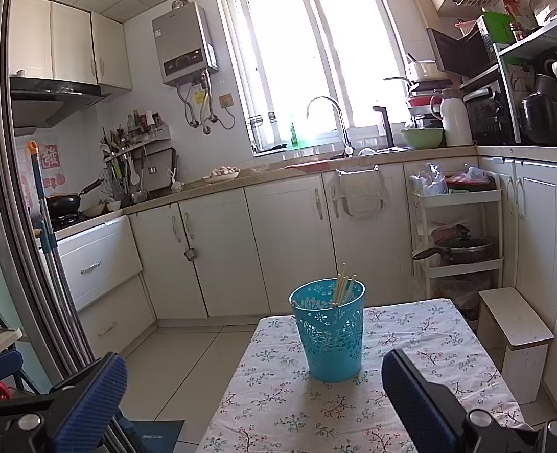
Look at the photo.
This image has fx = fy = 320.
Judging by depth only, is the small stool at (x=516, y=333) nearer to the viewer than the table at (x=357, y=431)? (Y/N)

N

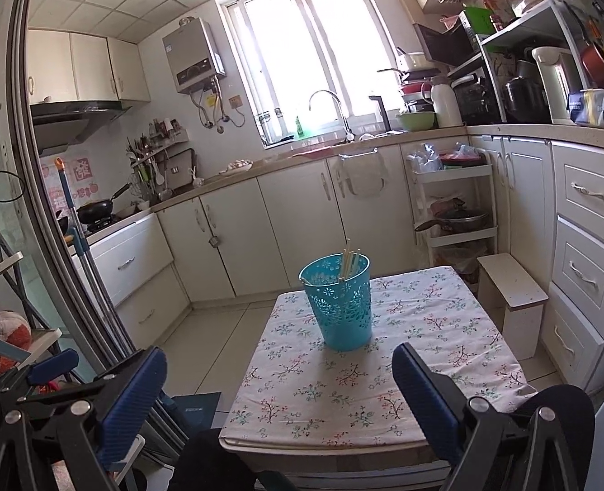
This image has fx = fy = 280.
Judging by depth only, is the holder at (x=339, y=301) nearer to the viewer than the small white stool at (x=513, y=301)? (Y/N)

Y

